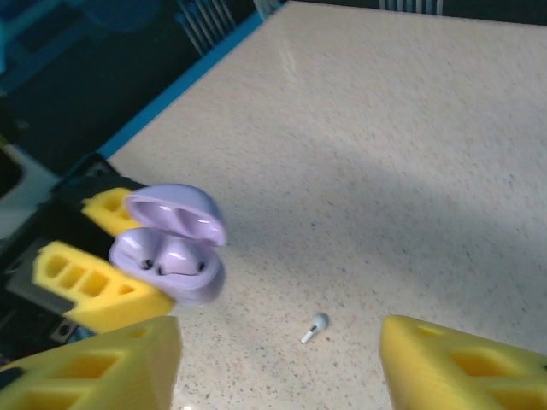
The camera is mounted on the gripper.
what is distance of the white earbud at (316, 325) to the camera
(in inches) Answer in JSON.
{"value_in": 13}

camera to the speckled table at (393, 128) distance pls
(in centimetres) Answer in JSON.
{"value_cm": 45}

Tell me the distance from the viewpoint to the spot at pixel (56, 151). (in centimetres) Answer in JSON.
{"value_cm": 67}

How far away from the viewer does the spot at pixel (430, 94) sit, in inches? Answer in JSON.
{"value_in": 18}

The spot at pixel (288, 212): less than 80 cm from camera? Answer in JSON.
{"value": true}

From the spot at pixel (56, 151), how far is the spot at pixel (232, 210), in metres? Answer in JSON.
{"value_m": 0.45}

